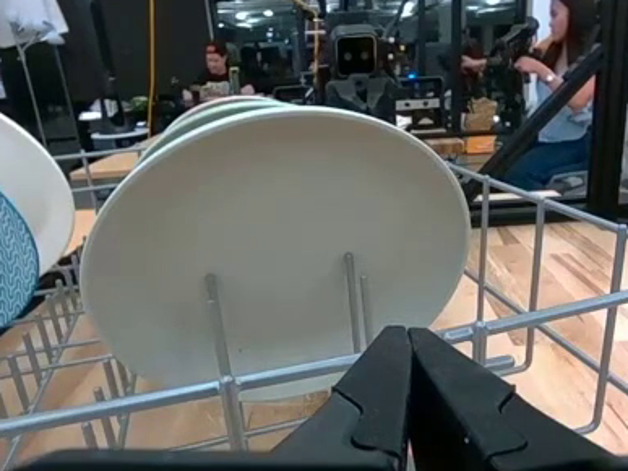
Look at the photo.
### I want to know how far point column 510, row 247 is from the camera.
69.7 cm.

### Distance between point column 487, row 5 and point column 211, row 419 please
427.2 cm.

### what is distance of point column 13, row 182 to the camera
53.0 cm.

